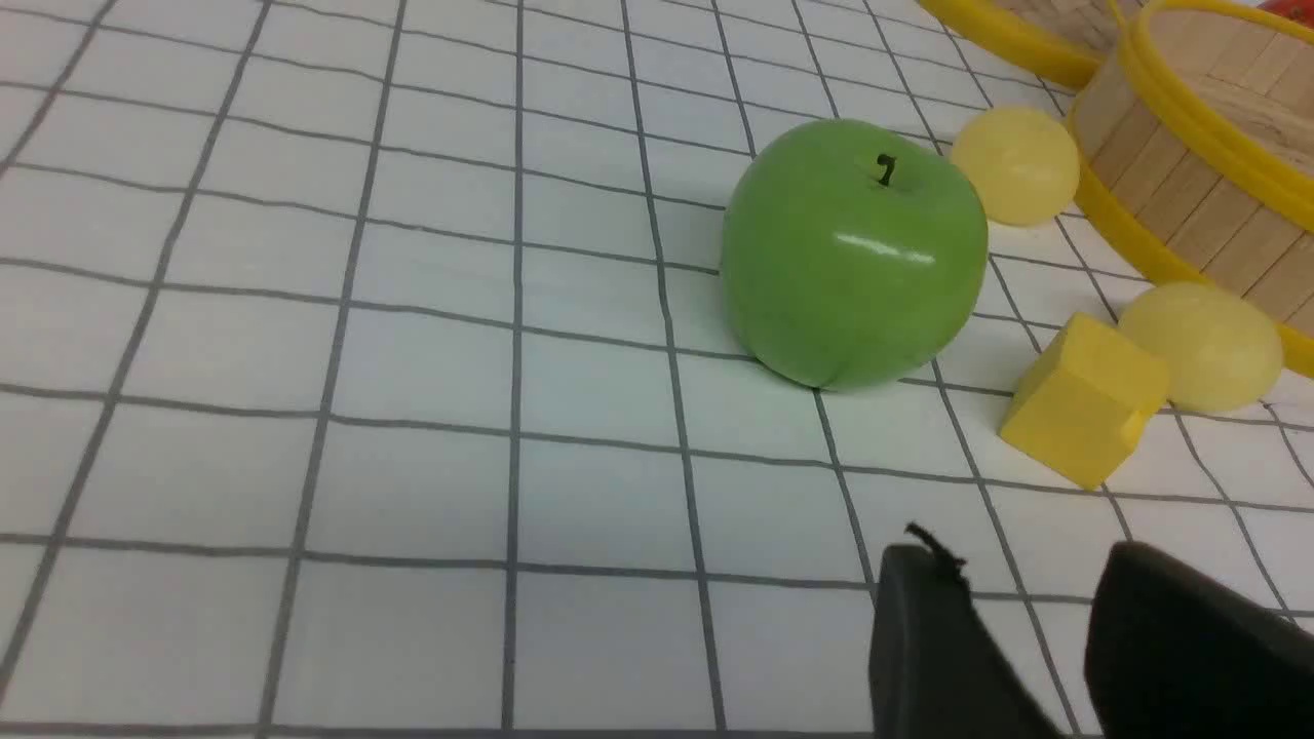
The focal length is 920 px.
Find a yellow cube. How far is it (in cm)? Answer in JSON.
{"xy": [1092, 388], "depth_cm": 27.5}
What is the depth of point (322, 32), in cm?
34.8
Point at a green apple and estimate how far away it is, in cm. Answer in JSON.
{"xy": [855, 232], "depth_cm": 24.6}
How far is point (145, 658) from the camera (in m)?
0.183
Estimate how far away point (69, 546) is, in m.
0.194
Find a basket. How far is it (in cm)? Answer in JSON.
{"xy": [1193, 111], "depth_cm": 37.6}
